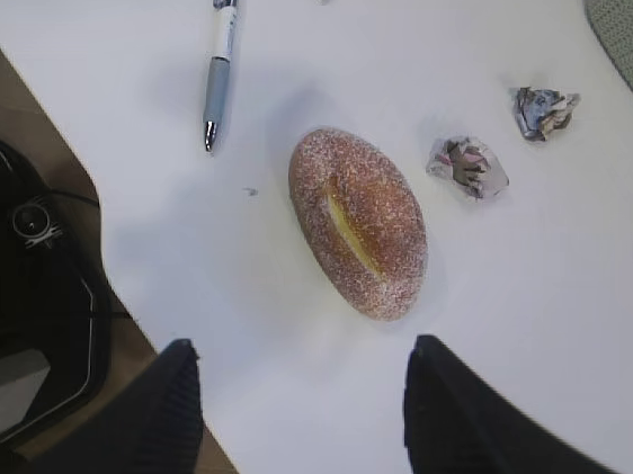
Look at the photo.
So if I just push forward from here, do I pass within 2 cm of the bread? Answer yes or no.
No
